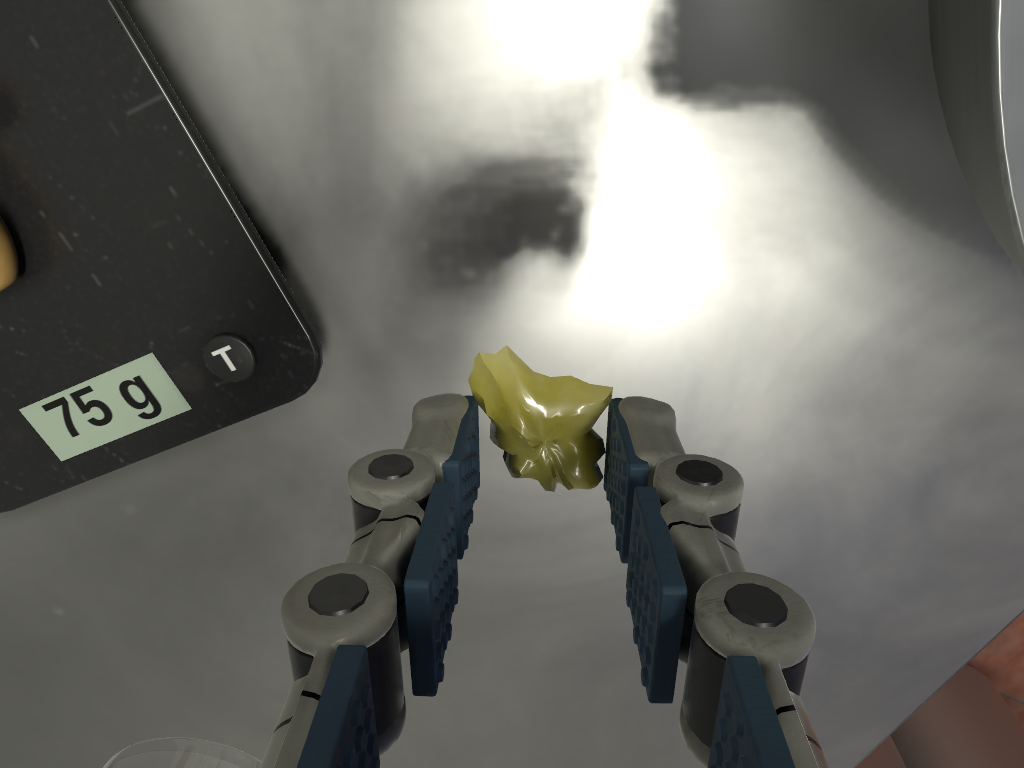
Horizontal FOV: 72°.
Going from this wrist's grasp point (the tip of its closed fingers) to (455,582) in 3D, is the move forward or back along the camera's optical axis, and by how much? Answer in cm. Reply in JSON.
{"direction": "back", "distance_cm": 1.8}

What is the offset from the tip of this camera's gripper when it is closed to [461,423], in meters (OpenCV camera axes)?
(-0.016, -0.013, 0.001)

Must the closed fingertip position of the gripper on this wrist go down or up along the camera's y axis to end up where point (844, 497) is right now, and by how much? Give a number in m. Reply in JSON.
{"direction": "down", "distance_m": 0.025}

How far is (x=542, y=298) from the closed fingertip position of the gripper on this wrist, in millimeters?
123

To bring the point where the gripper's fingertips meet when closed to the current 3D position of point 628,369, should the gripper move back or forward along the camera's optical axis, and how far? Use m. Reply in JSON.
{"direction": "forward", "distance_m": 0.123}

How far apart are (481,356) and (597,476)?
0.036 metres

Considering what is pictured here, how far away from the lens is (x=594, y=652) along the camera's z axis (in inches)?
12.85

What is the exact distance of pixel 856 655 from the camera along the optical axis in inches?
12.63

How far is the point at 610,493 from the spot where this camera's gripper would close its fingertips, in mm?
16

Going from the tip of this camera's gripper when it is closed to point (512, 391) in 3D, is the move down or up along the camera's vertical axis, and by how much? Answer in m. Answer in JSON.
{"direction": "up", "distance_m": 0.019}

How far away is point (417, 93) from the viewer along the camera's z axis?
222 millimetres

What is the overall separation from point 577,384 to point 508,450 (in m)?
0.020

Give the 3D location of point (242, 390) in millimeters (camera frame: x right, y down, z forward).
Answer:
(-96, 2, 252)

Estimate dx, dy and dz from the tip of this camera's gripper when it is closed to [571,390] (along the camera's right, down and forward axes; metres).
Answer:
(0.006, -0.019, 0.007)

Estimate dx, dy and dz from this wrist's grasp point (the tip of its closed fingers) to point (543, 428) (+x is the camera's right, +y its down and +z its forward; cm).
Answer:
(0.0, -1.1, 0.7)

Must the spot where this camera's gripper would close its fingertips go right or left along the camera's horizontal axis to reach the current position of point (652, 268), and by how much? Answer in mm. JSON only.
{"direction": "right", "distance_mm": 42}

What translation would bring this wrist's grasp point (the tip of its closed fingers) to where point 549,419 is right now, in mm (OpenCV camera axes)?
(2, -13, 6)

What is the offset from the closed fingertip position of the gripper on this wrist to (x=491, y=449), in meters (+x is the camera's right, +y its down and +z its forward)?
(-0.014, 0.006, 0.141)

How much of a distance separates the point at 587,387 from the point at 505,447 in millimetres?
21

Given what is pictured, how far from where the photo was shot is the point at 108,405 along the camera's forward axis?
0.256 m
